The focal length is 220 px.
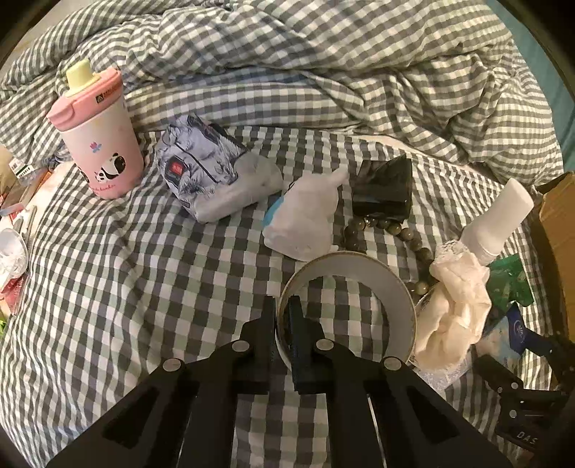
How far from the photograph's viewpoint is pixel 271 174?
6.61 inches

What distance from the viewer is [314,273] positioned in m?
0.14

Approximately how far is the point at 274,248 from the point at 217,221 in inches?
2.13

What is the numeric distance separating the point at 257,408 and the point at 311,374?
6.7cm

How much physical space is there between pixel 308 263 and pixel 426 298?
0.322 ft

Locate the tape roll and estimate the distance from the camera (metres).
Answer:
(359, 262), 0.137 metres

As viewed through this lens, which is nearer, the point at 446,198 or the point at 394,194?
the point at 394,194

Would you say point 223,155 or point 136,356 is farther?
point 223,155

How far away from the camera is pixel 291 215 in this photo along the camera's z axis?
132 millimetres

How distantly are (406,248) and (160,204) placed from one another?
0.22 meters

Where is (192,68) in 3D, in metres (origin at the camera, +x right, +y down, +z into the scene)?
(-0.099, -0.203, 0.178)

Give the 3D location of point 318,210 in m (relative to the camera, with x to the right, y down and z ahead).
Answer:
(0.025, -0.023, 0.138)

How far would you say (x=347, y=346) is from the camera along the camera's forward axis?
0.13m

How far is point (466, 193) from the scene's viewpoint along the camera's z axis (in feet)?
0.69

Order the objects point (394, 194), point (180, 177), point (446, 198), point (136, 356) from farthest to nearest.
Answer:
point (446, 198) > point (180, 177) > point (394, 194) > point (136, 356)

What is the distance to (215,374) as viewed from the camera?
62 mm

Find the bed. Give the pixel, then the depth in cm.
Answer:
[144,287], 13.9 cm

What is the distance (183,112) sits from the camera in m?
0.21

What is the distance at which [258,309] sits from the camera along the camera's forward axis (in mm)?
138
